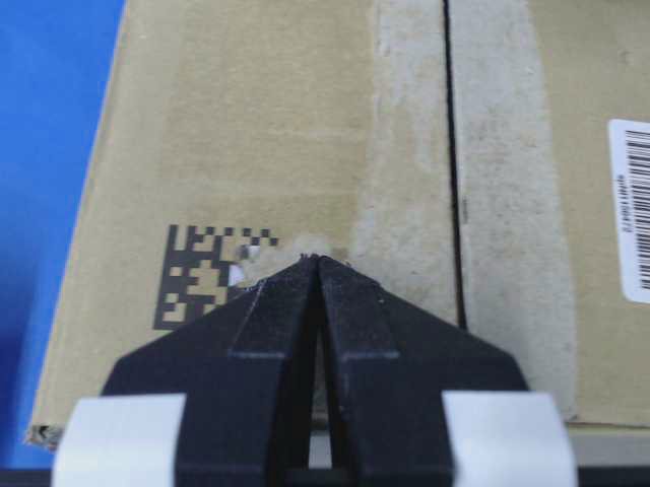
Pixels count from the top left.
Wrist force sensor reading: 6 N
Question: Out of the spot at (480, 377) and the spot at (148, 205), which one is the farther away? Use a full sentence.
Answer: In this photo, of the spot at (480, 377) and the spot at (148, 205), the more distant one is the spot at (148, 205).

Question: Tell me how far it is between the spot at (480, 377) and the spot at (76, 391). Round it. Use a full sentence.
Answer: The estimated distance from the spot at (76, 391) to the spot at (480, 377) is 5 inches.

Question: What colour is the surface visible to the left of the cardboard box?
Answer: The surface to the left of the box is blue.

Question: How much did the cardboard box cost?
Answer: The photo can't tell us what the cardboard box cost.

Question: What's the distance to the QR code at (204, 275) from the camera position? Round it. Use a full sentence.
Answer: The QR code at (204, 275) appears at a camera distance of 7 inches.

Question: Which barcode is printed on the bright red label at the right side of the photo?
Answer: The barcode label at the right is white, not bright red.

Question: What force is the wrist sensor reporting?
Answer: The wrist sensor is reporting a force of 6 N.

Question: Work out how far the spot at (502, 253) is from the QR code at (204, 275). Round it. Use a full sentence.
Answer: From the spot at (502, 253) to the QR code at (204, 275) it is 3 inches.

